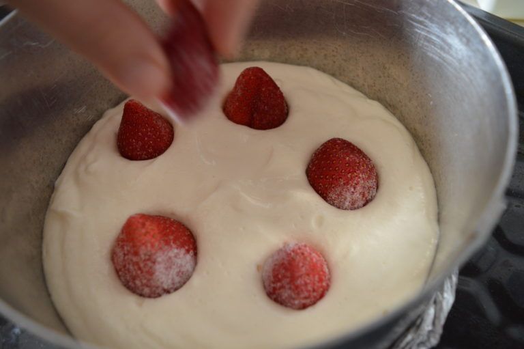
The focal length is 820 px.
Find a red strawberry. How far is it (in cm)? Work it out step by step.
Position in the image: (153, 255)
Edge pixels: (111, 253), (196, 256)
Apparent size = √((196 - 111)² + (256 - 253)²) = 85 px
Real size ≈ 3.2 cm
Depth = focal length × real size / apparent size = 820 × 3.2 / 85 = 30.9 cm
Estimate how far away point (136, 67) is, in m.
0.264
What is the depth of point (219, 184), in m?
0.340
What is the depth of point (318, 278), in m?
0.303
